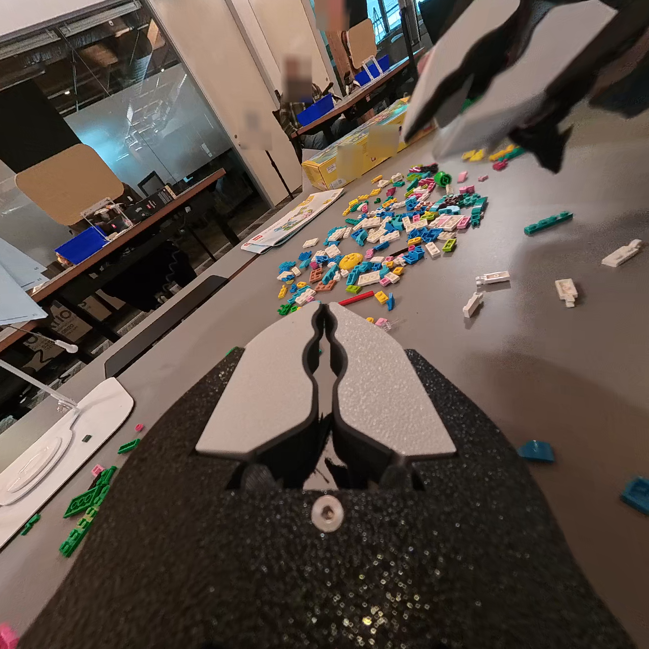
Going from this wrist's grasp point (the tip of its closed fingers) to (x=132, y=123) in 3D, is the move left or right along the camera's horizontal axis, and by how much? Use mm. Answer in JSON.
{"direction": "left", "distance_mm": 2120}

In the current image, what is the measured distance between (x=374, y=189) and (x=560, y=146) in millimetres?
347

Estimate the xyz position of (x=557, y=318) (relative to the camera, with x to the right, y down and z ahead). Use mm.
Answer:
(143, -4, 167)

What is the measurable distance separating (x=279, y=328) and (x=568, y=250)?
22.5 cm

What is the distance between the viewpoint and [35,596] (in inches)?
7.83

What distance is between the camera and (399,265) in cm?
28.5

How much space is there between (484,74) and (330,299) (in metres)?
0.208

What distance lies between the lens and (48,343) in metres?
2.902

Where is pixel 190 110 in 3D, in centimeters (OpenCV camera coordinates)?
(-163.5, -261.0, 331.4)

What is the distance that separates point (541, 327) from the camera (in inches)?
6.61

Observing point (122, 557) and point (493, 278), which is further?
point (493, 278)

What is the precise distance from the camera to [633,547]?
0.314ft

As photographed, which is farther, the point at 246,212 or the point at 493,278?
the point at 246,212

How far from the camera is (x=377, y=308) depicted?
25.2 cm

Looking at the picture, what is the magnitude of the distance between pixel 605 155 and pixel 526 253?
15.1cm

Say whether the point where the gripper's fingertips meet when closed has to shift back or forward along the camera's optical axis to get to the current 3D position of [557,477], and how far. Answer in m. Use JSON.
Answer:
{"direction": "back", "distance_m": 0.026}

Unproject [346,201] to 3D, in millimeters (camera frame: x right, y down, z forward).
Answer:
(43, -234, 516)

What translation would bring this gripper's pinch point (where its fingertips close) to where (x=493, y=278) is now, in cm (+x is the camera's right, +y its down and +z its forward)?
(12.8, -2.6, 6.3)

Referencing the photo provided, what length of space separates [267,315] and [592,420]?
0.970 feet

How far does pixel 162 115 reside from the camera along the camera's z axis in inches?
124.37

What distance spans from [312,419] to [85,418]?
1.447ft

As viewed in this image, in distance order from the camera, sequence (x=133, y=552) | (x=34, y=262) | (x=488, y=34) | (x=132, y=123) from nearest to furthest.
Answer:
(x=133, y=552) → (x=488, y=34) → (x=34, y=262) → (x=132, y=123)

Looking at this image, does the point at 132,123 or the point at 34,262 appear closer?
the point at 34,262

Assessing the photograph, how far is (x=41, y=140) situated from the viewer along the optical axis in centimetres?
112.0

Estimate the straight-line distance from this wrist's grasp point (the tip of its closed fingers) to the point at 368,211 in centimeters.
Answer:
34.2

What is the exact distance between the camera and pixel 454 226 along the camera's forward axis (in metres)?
0.282

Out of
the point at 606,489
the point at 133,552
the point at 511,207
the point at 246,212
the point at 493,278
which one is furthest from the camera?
the point at 246,212
